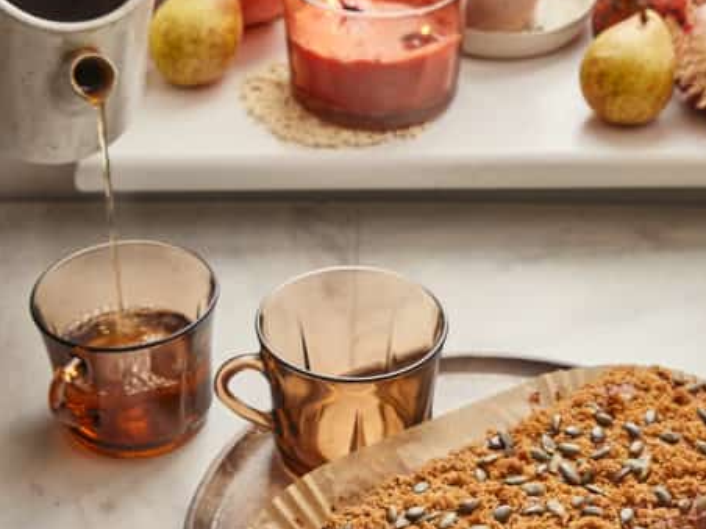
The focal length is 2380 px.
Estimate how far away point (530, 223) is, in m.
1.388
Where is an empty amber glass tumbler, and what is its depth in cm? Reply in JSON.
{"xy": [341, 362], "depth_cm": 120.5}
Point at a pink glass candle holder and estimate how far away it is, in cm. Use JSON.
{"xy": [374, 25], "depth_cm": 135.6}
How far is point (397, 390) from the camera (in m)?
1.144
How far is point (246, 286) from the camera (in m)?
1.326
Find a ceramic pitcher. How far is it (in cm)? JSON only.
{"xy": [60, 46], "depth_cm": 113.8}
